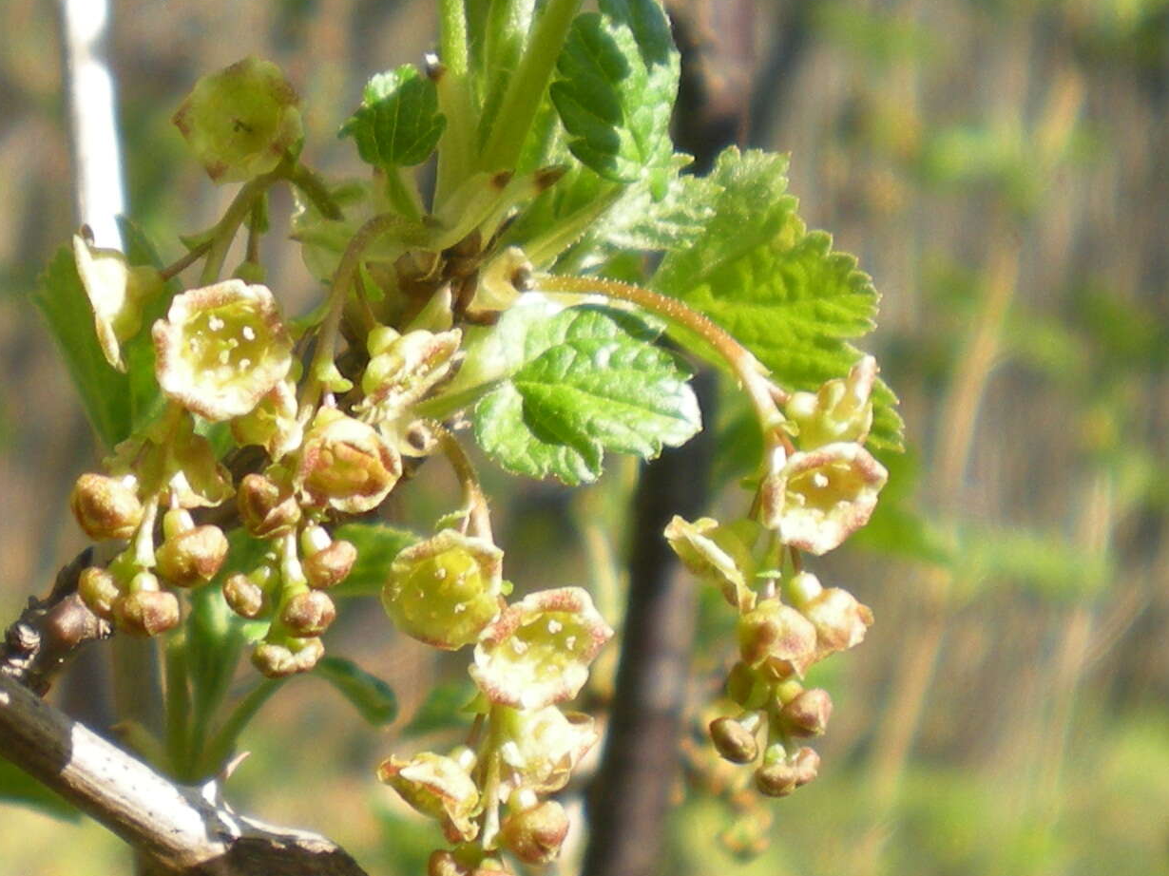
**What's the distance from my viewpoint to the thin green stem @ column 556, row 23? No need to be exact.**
0.14 meters

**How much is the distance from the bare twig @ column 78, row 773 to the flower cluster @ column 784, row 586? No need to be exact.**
0.04 meters

